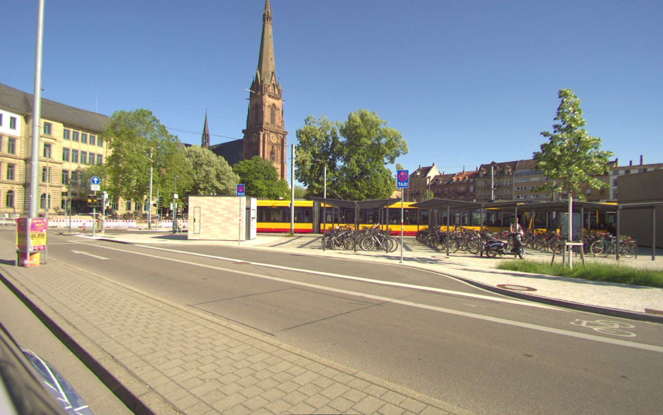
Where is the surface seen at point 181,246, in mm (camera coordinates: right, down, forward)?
(-7902, 2138, 18812)

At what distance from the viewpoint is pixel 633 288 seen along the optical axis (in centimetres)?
809

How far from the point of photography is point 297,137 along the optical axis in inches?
2533

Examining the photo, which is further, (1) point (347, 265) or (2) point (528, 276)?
(1) point (347, 265)

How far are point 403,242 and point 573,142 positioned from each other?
1279 cm

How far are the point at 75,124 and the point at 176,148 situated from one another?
26.6 metres

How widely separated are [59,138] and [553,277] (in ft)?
272

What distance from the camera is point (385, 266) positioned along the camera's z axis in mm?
11267

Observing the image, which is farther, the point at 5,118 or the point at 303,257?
the point at 5,118

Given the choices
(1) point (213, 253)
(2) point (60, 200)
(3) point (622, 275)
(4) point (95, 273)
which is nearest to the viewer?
(4) point (95, 273)

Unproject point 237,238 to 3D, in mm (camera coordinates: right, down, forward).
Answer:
(-5623, 1989, 21816)

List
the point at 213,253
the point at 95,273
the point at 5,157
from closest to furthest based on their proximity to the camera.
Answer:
the point at 95,273 < the point at 213,253 < the point at 5,157

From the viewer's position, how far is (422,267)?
10.9 m

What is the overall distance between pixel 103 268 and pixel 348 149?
52.2 m

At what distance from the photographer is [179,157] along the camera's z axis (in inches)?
2579

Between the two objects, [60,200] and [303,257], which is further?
[60,200]

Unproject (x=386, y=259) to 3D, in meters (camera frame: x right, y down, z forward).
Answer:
(2.34, 2.01, 13.30)

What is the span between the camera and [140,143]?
60.4 meters

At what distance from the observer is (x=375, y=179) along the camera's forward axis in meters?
60.2

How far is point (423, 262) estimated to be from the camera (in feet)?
42.3

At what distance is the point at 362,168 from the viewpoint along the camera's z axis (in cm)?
5884

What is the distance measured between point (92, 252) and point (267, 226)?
19019mm

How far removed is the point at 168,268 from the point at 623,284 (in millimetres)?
12248
